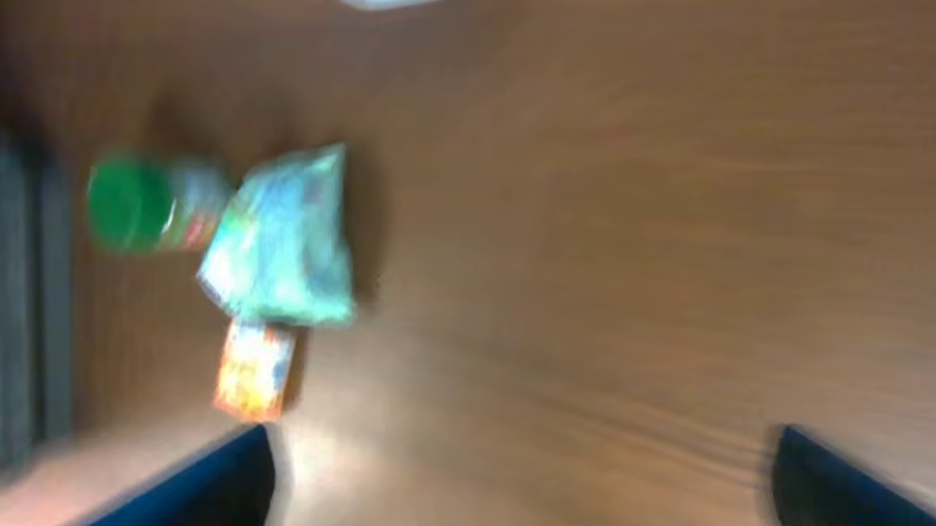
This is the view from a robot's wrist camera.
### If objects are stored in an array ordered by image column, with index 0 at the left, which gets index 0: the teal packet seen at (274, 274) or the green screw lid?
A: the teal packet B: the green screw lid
B

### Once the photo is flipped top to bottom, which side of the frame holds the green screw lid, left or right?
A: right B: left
B

